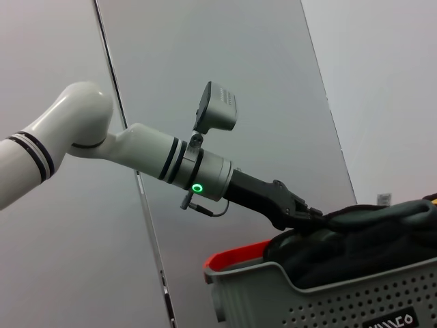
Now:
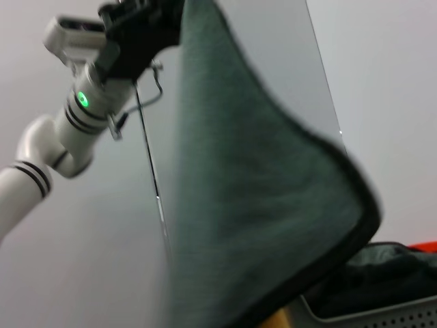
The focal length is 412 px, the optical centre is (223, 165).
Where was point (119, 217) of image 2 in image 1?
[96, 191]
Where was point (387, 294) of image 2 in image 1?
[370, 262]
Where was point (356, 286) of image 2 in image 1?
[339, 255]
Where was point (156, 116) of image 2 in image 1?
[130, 83]
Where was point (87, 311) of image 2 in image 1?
[68, 288]
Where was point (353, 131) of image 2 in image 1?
[338, 93]
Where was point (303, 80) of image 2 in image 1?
[285, 40]
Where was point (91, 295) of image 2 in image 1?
[71, 272]
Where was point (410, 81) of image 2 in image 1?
[396, 37]
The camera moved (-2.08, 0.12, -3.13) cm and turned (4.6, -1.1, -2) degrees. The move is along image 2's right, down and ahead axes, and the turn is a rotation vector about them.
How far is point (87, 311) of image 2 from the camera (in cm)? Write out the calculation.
Same point in image 1: (68, 288)
Lens distortion: small
With the camera's turn undone = (68, 288) rotated by (-4.6, 1.1, 2) degrees = (68, 318)
Disparity in x = 68 - 87 = -19 px
Pixels from centre = 68 - 223 = -155 px
Depth = (focal length * move right - pixels from centre * move ahead) / disparity = (412 * (-2.08) - (-155) * (-3.13)) / (-19) = (-856.96 - 485.15) / (-19) = -1342.11 / (-19) = 70.6 cm
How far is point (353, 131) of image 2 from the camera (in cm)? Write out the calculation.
Same point in image 1: (338, 93)
Lens distortion: small
With the camera's turn undone = (338, 93) rotated by (-4.6, 1.1, 2) degrees = (347, 131)
Disparity in x = 347 - 353 = -6 px, too small to triangulate
Depth by eye ~ 85.4 cm
